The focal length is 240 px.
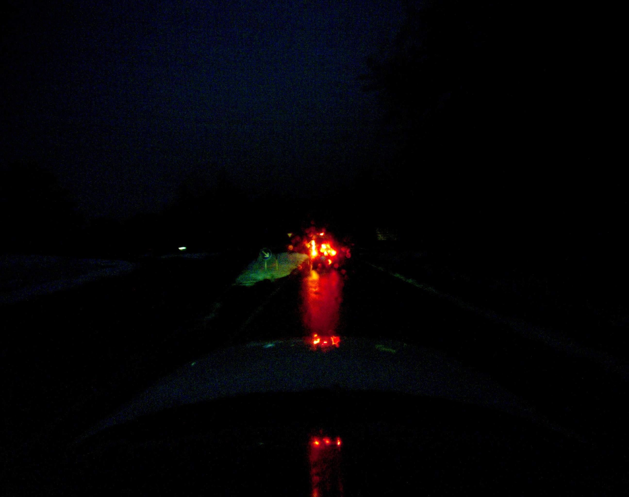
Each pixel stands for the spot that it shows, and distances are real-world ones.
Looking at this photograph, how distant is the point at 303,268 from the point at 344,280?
605 centimetres

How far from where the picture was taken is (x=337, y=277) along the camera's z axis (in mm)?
10866

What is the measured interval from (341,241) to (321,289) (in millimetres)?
62532

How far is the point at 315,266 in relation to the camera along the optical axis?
15913 mm

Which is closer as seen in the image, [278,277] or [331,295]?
[331,295]

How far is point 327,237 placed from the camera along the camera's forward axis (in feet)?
93.2

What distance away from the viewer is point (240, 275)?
1141 cm

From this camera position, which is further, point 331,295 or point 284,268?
point 284,268

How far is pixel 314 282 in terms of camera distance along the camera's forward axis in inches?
385

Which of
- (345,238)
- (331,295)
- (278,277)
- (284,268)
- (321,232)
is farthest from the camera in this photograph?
(345,238)

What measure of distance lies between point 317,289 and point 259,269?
492 centimetres

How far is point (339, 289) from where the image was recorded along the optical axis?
8167mm

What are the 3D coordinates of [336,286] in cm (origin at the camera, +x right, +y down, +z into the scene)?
(66, 145, 870)

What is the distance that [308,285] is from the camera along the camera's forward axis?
881cm

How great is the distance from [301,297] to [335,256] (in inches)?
359

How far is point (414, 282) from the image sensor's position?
30.4ft

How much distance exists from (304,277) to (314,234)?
17.8 meters

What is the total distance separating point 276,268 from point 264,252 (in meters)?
1.41

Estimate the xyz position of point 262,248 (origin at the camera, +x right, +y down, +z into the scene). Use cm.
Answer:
(-285, 9, 1193)

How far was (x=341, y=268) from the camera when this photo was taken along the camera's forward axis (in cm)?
1559

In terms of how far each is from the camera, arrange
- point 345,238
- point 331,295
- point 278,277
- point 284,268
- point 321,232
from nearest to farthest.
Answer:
1. point 331,295
2. point 278,277
3. point 284,268
4. point 321,232
5. point 345,238

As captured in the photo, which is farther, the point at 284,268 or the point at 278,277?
the point at 284,268

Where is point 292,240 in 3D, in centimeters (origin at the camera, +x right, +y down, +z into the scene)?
(-381, -97, 3336)
